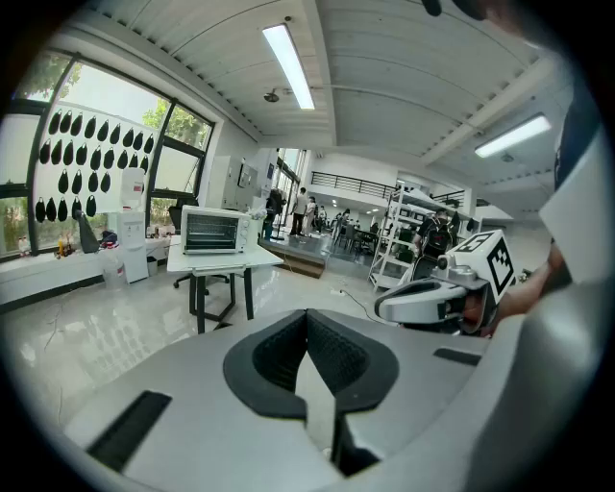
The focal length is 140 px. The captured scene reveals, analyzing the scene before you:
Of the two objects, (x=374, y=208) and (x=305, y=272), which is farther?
(x=374, y=208)

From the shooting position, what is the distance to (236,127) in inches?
93.72

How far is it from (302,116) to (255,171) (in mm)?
1440

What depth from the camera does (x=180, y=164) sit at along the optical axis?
187.9cm

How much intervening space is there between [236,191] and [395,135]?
10.156 feet

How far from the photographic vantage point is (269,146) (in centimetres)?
317.9

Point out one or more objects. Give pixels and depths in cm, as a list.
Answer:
- toaster oven [216,232]: 84.8 cm

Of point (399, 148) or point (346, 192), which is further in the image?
point (346, 192)

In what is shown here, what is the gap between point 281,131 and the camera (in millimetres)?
2836

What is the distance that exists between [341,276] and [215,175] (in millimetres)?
3089

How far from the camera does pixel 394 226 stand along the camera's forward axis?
2.268m

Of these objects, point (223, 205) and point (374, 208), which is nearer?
point (223, 205)

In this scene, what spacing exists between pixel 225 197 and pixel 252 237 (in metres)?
1.652

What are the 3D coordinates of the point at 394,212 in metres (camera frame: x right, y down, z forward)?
(1.701, -0.570, 2.519)

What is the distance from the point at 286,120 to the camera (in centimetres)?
238.2

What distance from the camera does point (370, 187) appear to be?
182.65 inches

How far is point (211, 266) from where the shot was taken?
65.9cm

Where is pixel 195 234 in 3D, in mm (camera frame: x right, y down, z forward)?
(-665, -44, 749)
